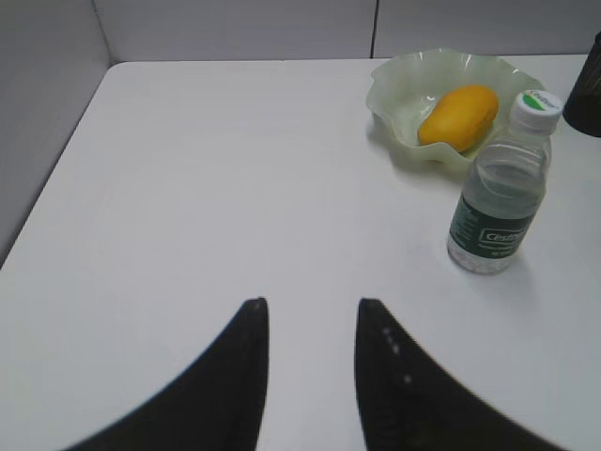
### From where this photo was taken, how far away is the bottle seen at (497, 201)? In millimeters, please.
359 millimeters

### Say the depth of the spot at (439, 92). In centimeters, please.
61.2 centimeters

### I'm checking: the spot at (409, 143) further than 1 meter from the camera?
no

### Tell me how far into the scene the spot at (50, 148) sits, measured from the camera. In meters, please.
0.521 meters

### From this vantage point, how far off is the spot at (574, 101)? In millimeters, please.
571 millimeters

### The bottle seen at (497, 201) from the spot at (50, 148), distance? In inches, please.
18.3 inches

